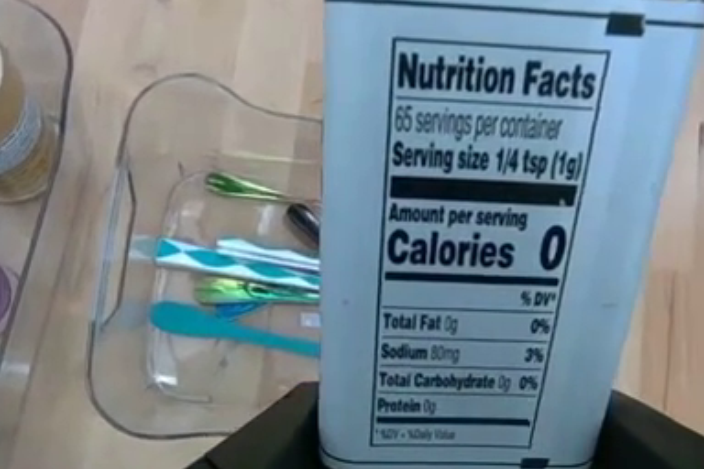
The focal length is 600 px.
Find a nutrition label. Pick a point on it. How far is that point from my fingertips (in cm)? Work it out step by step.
Where the fingertips would meet: pixel (441, 399), depth ≈ 11.0 cm
Nutrition label: pixel (494, 103), depth ≈ 6.6 cm
Ahead = object depth − fingertip depth = 6.6 − 11.0 = -4.4 cm
Right of the fingertips ≈ 0.2 cm
Down from the fingertips ≈ -4.1 cm
Total distance = √(ahead² + right² + down²) = √((-4.4)² + 0.2² + (-4.1)²) = 6.0 cm
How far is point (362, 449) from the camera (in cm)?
8.7
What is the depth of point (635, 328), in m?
0.45
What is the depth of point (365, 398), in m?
0.08
